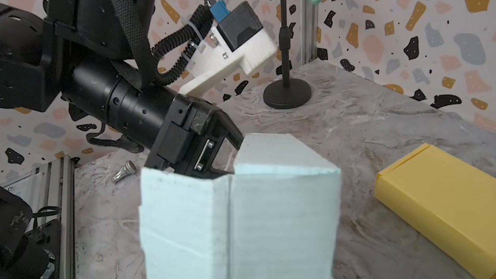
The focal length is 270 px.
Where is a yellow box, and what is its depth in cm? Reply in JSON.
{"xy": [478, 218], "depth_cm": 30.6}
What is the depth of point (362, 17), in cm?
61.4
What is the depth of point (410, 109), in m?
0.528
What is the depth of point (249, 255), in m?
0.093
